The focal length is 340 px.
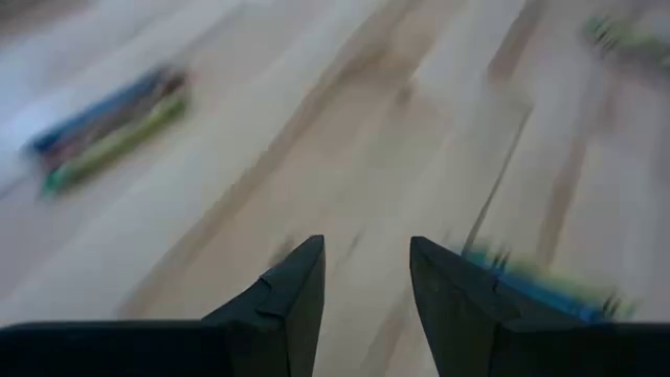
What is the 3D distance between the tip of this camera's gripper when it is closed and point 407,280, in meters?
0.079

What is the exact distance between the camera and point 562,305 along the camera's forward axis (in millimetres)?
179

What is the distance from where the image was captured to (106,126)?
7.69 inches

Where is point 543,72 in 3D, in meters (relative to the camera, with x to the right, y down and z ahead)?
(0.165, -0.096, 0.270)

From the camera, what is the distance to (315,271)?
82 millimetres

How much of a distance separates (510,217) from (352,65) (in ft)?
0.494

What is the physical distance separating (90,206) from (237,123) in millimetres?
92

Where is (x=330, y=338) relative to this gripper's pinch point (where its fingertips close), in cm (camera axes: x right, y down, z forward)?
(-1.4, 5.1, 5.1)

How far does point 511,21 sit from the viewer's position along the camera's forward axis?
0.298 metres

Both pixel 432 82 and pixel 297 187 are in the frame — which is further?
pixel 432 82

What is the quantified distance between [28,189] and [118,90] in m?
0.074

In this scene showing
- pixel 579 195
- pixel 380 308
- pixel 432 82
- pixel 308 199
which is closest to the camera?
pixel 380 308

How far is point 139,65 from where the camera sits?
8.97 inches

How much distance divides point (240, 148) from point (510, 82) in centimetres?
20.8

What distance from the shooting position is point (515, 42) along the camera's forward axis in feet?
0.935

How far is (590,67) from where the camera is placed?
28.0 centimetres

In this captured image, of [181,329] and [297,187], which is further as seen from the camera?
[297,187]

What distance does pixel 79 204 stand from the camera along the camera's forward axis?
178mm

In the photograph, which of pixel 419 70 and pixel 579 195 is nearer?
pixel 579 195

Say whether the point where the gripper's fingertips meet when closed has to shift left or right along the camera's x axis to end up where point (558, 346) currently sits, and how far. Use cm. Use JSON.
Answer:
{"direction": "right", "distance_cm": 2.0}

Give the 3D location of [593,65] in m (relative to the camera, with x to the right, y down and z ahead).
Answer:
(0.214, -0.106, 0.282)

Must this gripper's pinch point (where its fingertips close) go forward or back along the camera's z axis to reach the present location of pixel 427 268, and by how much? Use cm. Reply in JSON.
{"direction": "back", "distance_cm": 2.0}

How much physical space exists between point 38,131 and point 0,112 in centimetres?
2.7

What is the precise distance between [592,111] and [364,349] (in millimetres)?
244

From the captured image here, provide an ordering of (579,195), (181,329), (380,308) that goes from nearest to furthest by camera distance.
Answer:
(181,329)
(380,308)
(579,195)

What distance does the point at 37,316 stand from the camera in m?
0.152

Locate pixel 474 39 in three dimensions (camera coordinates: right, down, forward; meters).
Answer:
(0.114, -0.127, 0.281)
